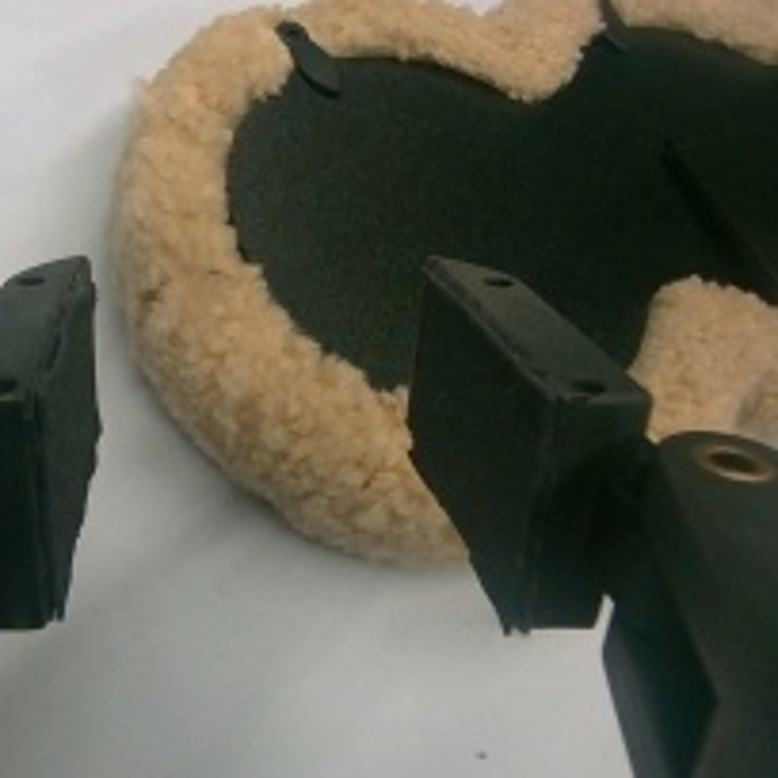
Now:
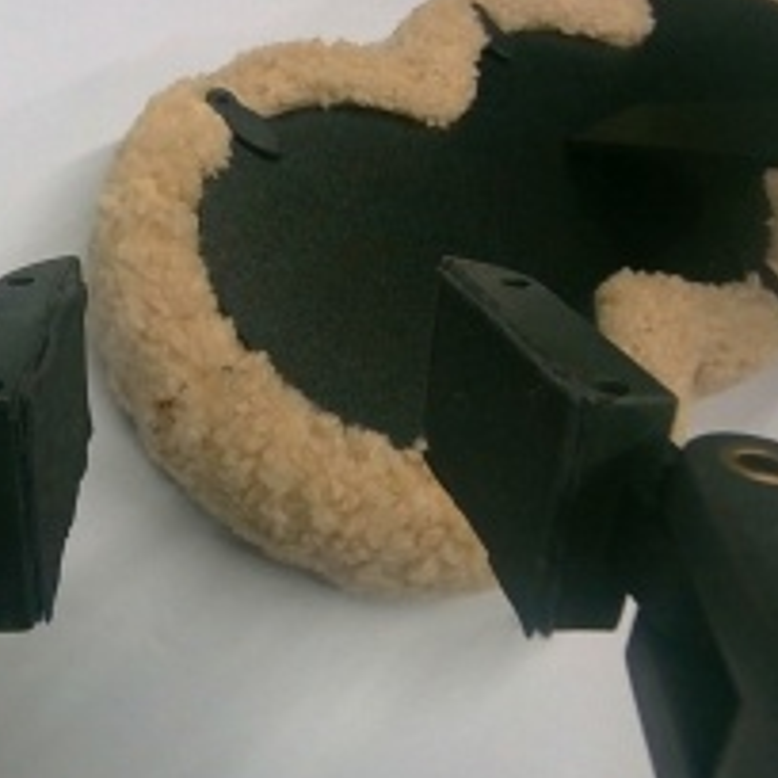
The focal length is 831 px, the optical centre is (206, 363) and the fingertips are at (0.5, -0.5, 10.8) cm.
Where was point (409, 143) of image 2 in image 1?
[485, 110]
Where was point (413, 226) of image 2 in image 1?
[463, 189]
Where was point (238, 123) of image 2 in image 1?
[302, 57]
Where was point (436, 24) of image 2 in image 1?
[546, 1]
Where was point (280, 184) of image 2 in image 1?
[330, 121]
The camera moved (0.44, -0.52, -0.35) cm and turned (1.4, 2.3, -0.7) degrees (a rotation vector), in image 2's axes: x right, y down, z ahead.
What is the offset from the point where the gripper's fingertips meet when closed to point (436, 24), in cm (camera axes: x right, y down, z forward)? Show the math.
Same point in image 1: (546, 1)
Lens distortion: too large to triangulate
Depth ≈ 21.9 cm
Right of the camera = (x - centre x) × depth / focal length = (436 - 206) × 21.9 / 831 = 6.1 cm
Down from the camera = (y - centre y) × depth / focal length = (24 - 363) × 21.9 / 831 = -8.9 cm
From the fingertips = (right, down, depth) - fingertips = (6.1, -8.9, 21.9) - (0.5, -0.5, 10.8) = (5.6, -8.4, 11.1) cm
Between the fingers? no
